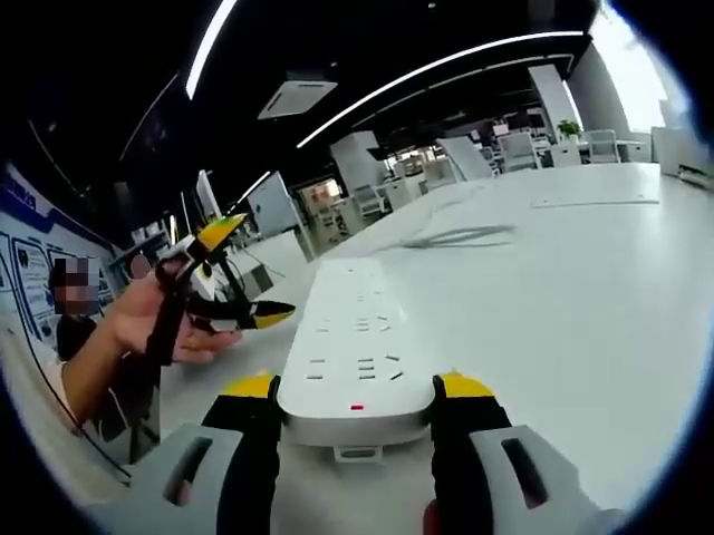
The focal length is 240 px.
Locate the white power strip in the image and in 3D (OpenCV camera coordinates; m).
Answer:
(351, 323), at (-0.003, 0.033, 0.144)

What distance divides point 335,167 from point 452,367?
225.14 inches

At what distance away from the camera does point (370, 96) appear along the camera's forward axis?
355.0 cm

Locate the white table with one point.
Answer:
(580, 290)

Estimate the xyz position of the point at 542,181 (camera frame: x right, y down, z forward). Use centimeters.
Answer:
(52.2, -25.3, 46.6)

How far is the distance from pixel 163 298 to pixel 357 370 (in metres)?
0.23

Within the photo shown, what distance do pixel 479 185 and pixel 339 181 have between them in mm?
4948

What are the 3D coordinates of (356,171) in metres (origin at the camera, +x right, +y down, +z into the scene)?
(0.001, -2.335, 5.119)

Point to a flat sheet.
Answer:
(597, 202)

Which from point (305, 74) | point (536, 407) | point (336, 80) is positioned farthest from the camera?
point (336, 80)

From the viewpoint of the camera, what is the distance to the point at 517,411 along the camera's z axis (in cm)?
8.1

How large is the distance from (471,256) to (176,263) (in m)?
0.33

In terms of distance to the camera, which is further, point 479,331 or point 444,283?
point 444,283

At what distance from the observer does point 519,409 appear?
81mm

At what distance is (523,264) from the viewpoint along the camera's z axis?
19.4 centimetres

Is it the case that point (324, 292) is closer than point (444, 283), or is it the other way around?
point (324, 292)

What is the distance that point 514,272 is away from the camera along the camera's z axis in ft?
0.62

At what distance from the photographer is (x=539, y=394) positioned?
81 millimetres

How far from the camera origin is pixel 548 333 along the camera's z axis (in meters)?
0.11

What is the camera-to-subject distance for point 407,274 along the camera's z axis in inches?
11.14
